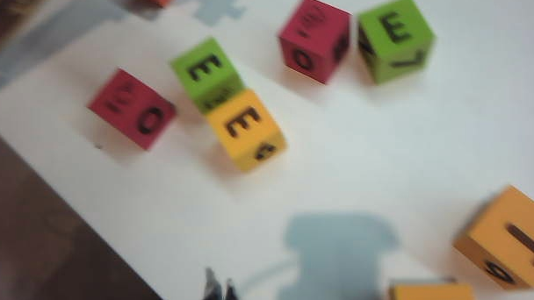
I need the approach-axis distance from the fingertips to the lime-green block at (205, 71).

29.1 centimeters

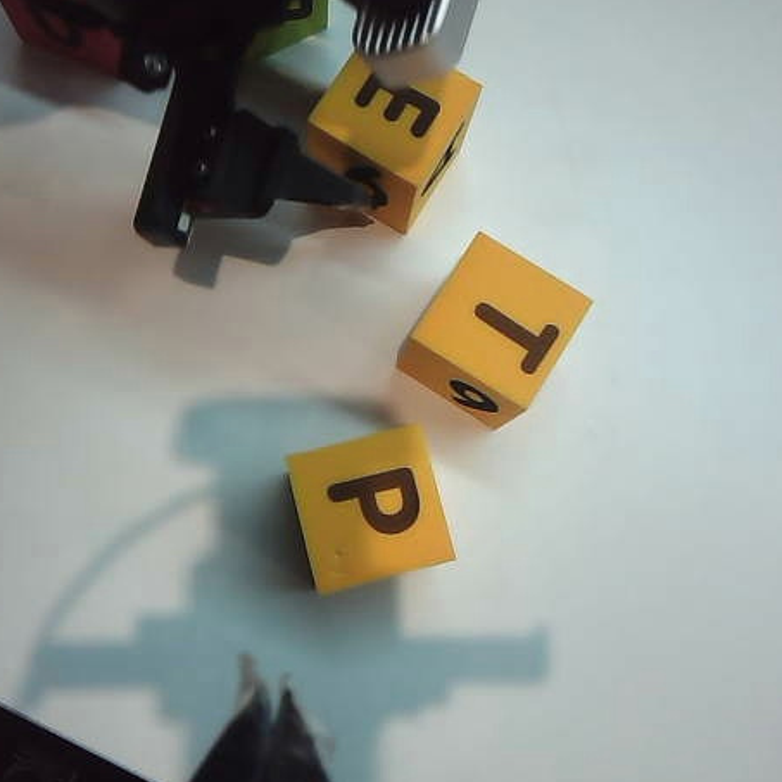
I need the approach-axis distance from the fingertips to the yellow cube at (363, 492).

15.7 centimeters

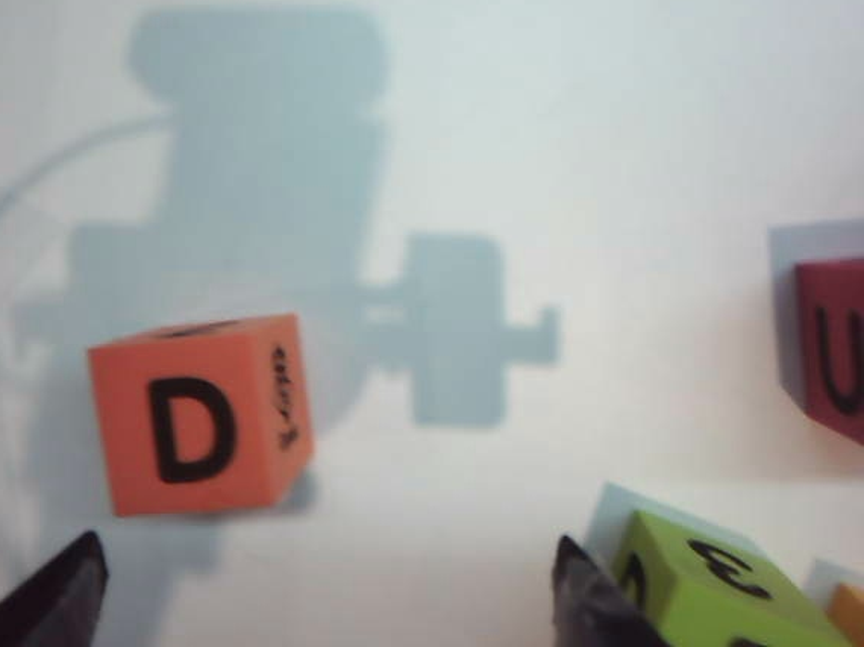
I need the approach-axis distance from the fingertips to the lime-green cube at (707, 593).

6.0 centimeters

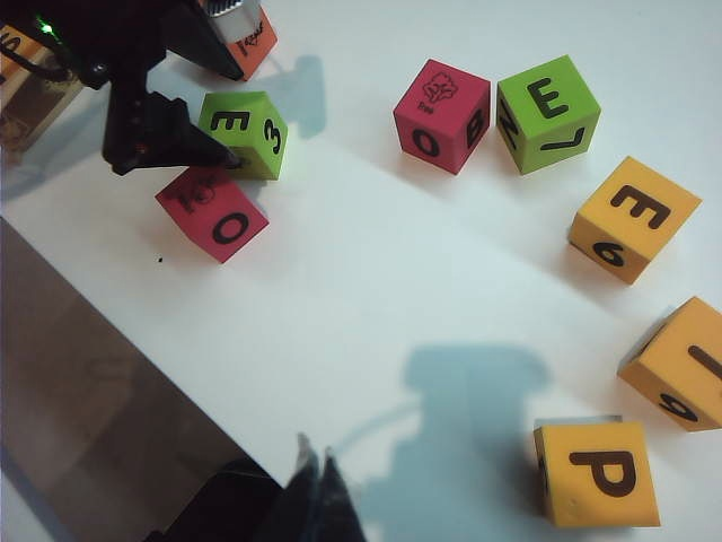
I need the approach-axis distance from the fingertips to the lime-green block at (547, 107).

28.9 centimeters

